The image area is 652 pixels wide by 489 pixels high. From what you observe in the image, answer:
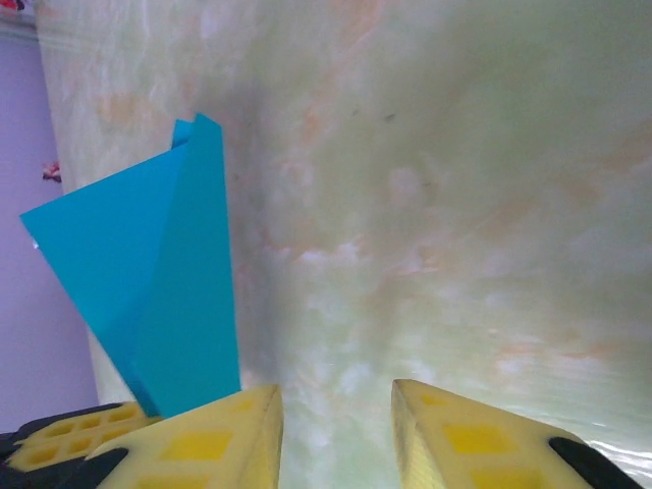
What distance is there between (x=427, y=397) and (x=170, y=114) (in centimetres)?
26.3

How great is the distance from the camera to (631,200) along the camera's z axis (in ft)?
0.30

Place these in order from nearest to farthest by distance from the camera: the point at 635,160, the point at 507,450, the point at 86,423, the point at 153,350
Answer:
the point at 507,450 < the point at 635,160 < the point at 153,350 < the point at 86,423

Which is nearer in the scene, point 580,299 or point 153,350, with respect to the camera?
point 580,299

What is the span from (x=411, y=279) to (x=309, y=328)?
66 millimetres

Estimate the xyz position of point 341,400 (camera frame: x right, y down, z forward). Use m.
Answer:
(0.006, 0.070, 0.177)

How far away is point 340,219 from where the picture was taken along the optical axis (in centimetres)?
16.4

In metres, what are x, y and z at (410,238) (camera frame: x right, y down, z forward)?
(0.029, -0.002, 0.140)

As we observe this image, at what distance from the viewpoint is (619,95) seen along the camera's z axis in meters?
0.09

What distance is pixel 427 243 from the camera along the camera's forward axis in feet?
0.44

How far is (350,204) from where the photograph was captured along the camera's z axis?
0.16m

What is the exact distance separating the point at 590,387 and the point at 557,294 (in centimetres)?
2.5

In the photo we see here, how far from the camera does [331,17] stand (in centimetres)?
15.4

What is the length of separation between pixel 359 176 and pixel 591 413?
4.10 inches

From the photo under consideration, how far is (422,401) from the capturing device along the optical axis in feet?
0.26

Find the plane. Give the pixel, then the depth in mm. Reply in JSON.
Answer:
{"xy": [163, 275], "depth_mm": 151}

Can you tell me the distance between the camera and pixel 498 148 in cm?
11.4
